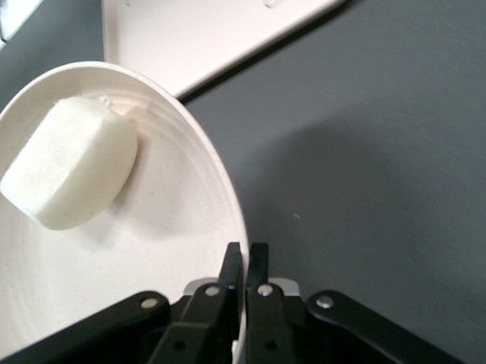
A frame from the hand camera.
How far should the jaws open to grab the bun (cm)?
I'd estimate 5 cm.
Give me the range from the camera to the bun. [cm]
17 cm or so.
